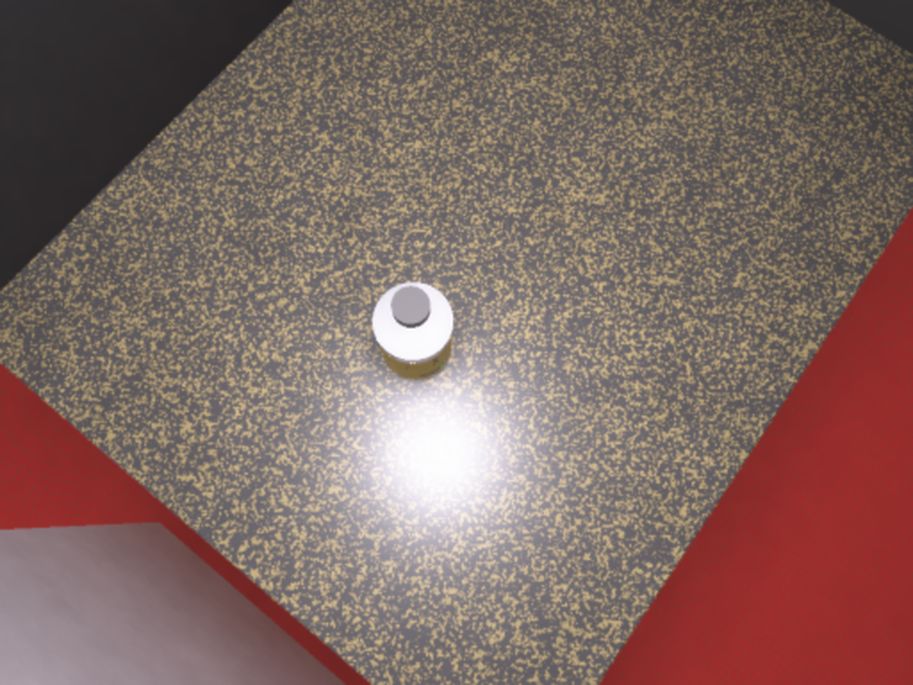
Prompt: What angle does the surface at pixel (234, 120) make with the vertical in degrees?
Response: About 90 deg

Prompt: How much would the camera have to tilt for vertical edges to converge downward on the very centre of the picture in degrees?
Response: About 14 deg

